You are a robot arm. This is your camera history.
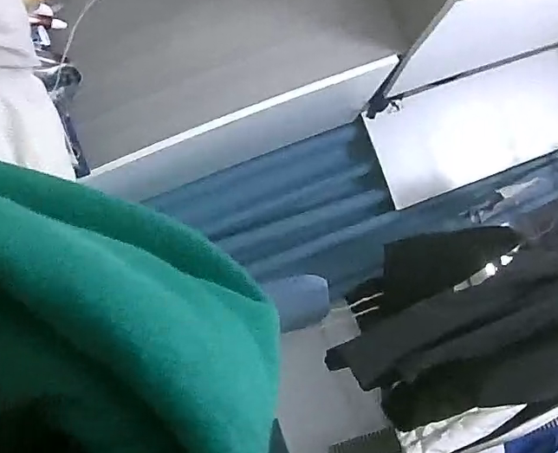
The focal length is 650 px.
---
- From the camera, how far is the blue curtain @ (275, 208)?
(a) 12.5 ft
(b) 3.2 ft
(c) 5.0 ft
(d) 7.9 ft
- (d)
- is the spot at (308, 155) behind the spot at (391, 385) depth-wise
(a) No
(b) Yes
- (b)
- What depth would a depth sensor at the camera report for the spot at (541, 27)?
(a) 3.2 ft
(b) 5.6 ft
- (b)
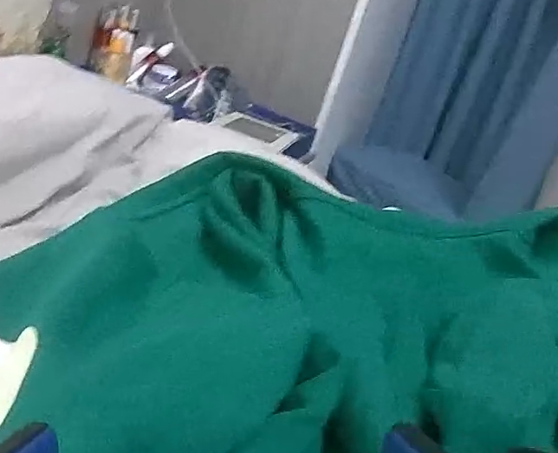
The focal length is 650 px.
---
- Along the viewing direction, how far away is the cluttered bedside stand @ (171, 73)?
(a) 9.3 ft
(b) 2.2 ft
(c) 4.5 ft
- (c)
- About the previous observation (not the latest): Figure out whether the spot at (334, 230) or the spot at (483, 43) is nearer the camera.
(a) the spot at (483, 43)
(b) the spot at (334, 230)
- (a)
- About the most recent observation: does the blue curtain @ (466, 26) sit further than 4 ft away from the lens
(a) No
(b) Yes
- (b)
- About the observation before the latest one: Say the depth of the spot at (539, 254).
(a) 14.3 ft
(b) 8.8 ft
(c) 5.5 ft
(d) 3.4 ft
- (c)
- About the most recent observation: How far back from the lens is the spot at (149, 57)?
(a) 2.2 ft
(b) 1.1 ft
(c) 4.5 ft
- (c)
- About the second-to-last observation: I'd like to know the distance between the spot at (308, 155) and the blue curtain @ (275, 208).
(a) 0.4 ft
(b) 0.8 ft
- (b)
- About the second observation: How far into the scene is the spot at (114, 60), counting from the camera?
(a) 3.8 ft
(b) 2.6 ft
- (a)
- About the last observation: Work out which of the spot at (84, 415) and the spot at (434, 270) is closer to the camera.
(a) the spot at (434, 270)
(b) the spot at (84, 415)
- (b)
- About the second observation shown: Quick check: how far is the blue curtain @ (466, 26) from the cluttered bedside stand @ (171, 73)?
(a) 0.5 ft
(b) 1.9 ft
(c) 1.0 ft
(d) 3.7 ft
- (d)
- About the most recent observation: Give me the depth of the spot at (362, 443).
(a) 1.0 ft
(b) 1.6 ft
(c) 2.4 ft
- (a)
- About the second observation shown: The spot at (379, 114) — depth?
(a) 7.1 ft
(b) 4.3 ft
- (a)
